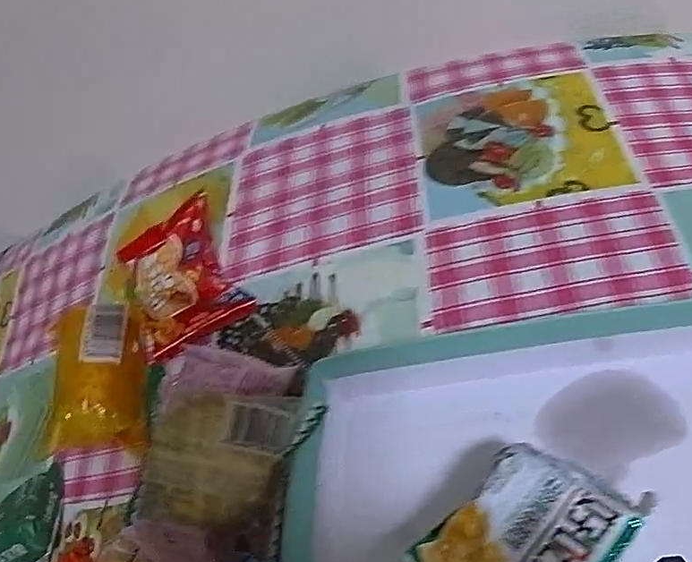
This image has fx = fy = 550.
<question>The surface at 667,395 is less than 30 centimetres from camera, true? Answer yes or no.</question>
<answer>Yes</answer>
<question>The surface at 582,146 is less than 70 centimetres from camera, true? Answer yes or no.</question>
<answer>Yes</answer>
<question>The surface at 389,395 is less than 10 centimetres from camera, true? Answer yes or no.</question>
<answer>No</answer>
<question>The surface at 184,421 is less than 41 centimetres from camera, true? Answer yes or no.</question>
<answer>Yes</answer>
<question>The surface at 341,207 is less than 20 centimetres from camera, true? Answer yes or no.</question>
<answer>No</answer>
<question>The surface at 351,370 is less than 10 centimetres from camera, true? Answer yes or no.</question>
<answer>No</answer>
